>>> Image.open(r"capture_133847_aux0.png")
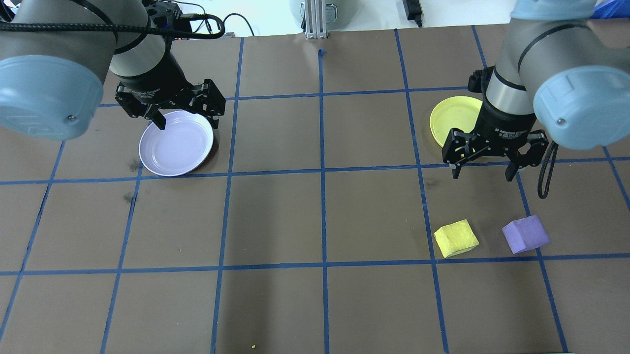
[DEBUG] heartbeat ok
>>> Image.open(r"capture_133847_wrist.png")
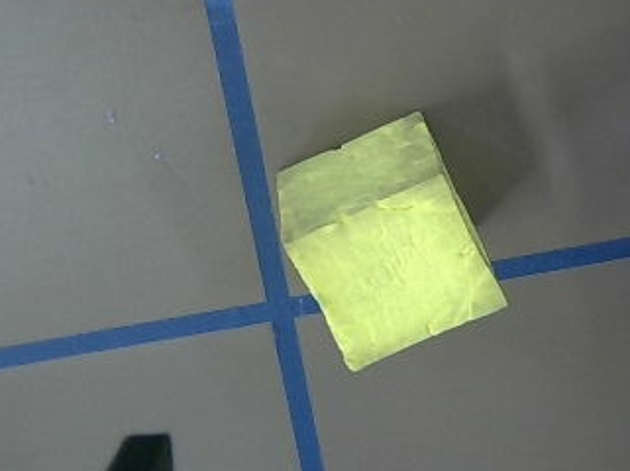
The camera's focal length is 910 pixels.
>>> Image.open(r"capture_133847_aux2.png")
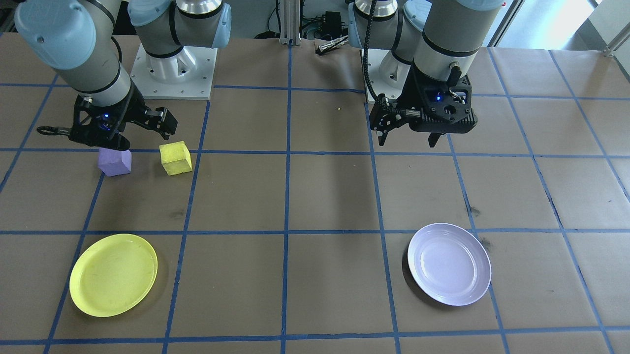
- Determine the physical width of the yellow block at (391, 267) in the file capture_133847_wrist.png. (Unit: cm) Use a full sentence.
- To fit around the yellow block at (391, 267) in the file capture_133847_wrist.png, the fingers should spread 6 cm.
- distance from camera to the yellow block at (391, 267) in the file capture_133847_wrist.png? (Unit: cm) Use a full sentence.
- Relative to the camera, the yellow block at (391, 267) in the file capture_133847_wrist.png sits at a depth of 31 cm.
